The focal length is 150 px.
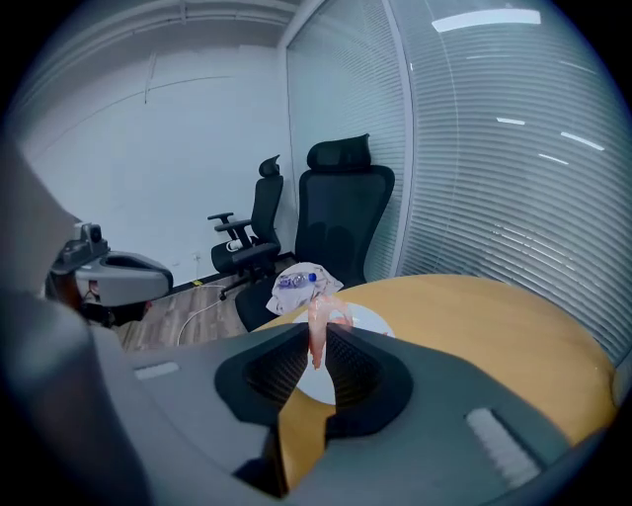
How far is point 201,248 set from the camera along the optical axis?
1286mm

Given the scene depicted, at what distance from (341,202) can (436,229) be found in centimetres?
40.5

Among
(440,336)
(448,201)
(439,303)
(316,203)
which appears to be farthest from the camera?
(316,203)

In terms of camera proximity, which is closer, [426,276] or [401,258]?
[426,276]

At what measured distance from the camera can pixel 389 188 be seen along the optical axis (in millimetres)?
497

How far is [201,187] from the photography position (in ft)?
3.554

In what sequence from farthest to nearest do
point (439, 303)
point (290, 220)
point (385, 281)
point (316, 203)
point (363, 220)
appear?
point (290, 220), point (316, 203), point (363, 220), point (385, 281), point (439, 303)

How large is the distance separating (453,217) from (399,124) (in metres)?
0.398

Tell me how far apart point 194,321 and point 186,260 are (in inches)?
25.38

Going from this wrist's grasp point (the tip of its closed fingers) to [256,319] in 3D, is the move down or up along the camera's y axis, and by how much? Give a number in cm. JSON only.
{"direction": "down", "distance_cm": 24.2}

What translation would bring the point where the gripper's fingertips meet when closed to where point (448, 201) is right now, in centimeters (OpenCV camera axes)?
(43.8, -21.7, 28.0)

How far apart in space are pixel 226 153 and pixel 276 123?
0.540 meters

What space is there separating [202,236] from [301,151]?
3.989 feet

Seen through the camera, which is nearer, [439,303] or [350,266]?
[439,303]

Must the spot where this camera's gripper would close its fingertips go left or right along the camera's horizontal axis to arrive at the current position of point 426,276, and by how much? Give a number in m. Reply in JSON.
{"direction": "right", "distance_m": 0.273}

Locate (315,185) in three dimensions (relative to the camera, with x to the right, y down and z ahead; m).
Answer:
(-0.017, -0.339, 0.736)

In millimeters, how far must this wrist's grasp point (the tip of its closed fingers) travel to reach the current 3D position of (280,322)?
146

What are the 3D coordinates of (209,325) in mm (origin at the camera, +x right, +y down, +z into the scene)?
(-870, 600, 959)

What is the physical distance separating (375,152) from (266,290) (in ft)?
2.727

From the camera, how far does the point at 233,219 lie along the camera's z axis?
52.97 inches

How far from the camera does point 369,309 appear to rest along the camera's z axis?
22.8cm

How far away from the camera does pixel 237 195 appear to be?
1272 mm

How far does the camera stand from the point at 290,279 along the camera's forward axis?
2.234 feet

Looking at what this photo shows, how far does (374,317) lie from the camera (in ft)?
0.700

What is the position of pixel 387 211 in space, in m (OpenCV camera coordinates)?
(0.302, -0.169, 0.609)

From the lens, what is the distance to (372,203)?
54.9 cm

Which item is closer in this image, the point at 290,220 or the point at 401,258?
the point at 401,258
